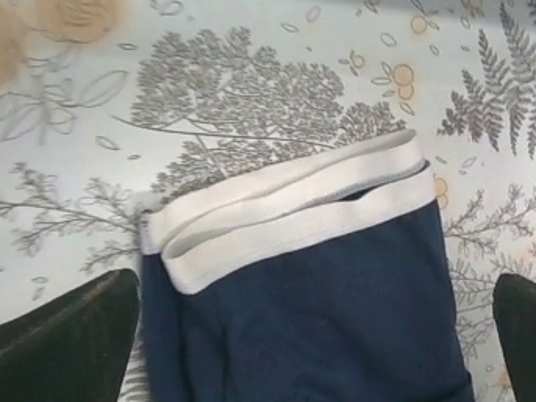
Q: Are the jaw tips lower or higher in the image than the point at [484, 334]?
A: higher
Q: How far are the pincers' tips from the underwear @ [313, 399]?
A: 14.6 cm
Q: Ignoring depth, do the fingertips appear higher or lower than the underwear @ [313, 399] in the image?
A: higher
